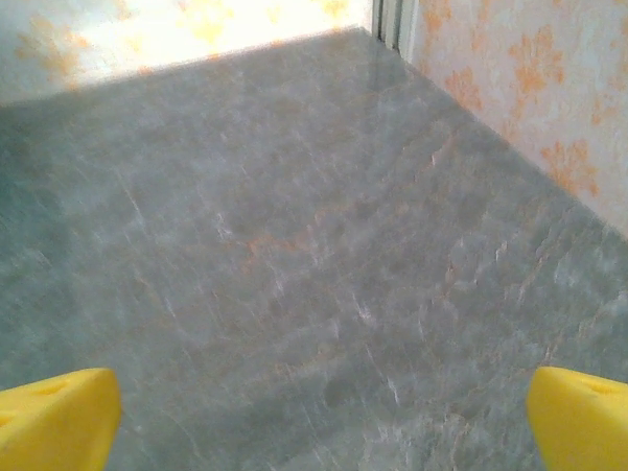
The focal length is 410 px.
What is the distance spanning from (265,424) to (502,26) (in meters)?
0.360

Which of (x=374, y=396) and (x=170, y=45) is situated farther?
(x=170, y=45)

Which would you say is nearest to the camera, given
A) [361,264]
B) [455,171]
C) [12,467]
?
[12,467]

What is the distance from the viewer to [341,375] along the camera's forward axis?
194 mm

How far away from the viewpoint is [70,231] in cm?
26.5

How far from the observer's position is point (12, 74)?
37.6 centimetres

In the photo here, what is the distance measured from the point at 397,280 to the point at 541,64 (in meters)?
0.232

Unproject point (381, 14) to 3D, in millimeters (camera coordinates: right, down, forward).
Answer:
(76, -249, 454)

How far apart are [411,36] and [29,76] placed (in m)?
0.392

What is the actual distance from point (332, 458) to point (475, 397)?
0.070 m

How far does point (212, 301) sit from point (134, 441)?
75mm

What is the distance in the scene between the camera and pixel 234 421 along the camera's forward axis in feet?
0.598

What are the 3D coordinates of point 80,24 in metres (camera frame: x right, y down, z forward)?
(-0.212, -0.192, 0.371)

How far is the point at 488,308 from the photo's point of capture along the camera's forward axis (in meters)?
0.214

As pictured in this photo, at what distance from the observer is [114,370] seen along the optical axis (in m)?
0.201

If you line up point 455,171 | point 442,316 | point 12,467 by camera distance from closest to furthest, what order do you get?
point 12,467, point 442,316, point 455,171

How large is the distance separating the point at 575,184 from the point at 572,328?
17.1cm

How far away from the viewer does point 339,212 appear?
26.6 cm

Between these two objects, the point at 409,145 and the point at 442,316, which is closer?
the point at 442,316

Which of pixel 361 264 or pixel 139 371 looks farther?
pixel 361 264

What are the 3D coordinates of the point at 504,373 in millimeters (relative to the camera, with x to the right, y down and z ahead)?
(90, 65, 190)

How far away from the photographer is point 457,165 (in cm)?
29.1

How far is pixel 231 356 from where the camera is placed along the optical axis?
7.98 inches
